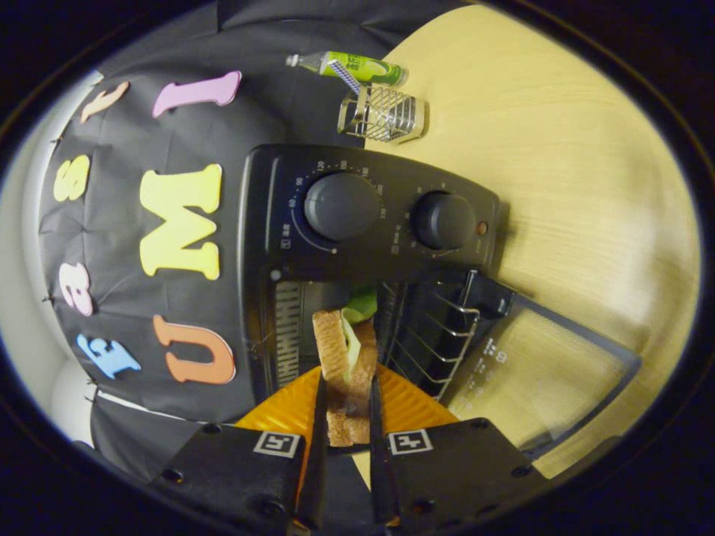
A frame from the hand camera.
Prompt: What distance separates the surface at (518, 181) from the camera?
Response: About 14.7 cm.

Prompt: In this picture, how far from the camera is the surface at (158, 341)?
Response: 53.4 cm.

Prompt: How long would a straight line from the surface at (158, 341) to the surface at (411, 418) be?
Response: It comes to 83.3 cm.

